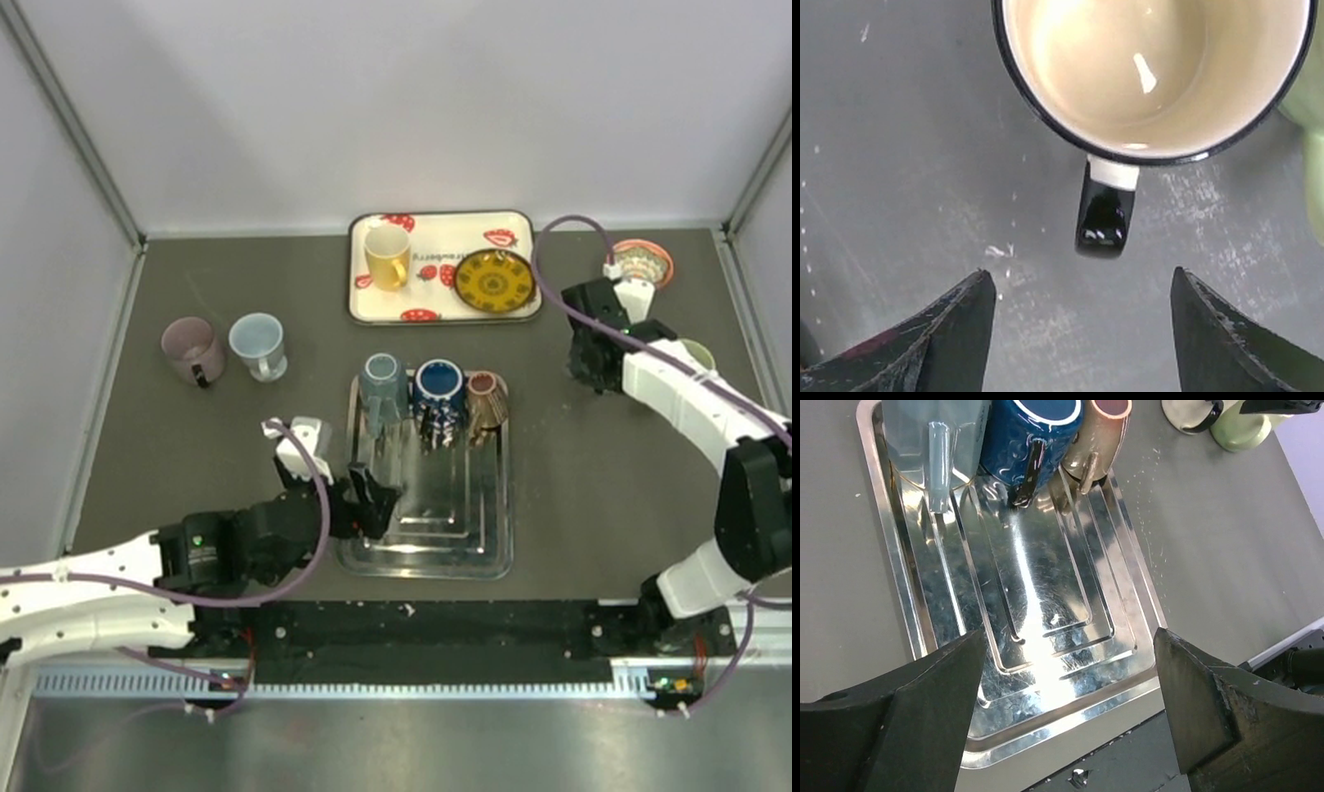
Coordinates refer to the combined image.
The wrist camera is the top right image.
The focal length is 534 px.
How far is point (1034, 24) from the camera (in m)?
0.211
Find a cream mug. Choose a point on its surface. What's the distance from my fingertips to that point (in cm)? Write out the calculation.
Where the fingertips would meet: pixel (1082, 284), depth ≈ 14.9 cm
Cream mug: pixel (1150, 18), depth ≈ 22.0 cm
Forward = object depth - fingertip depth = 22.0 - 14.9 = 7.1 cm
Right of the fingertips ≈ 2.7 cm
Down from the fingertips ≈ -10.0 cm
Straight-line distance = √(forward² + right² + down²) = √(7.1² + 2.7² + (-10.0)²) = 12.6 cm
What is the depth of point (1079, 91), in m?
0.222
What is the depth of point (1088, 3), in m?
0.217
